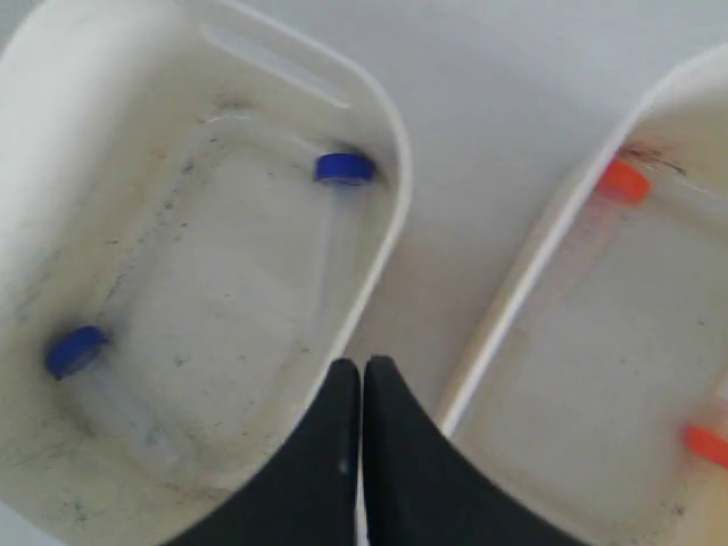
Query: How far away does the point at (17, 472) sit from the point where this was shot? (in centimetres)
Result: 29.0 centimetres
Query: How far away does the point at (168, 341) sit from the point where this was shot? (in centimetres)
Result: 35.1 centimetres
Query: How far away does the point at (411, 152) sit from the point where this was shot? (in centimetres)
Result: 33.8 centimetres
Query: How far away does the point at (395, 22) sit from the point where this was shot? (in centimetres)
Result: 34.2 centimetres
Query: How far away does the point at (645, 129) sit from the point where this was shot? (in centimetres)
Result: 27.6 centimetres
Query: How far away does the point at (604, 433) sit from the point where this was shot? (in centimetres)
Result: 31.9 centimetres
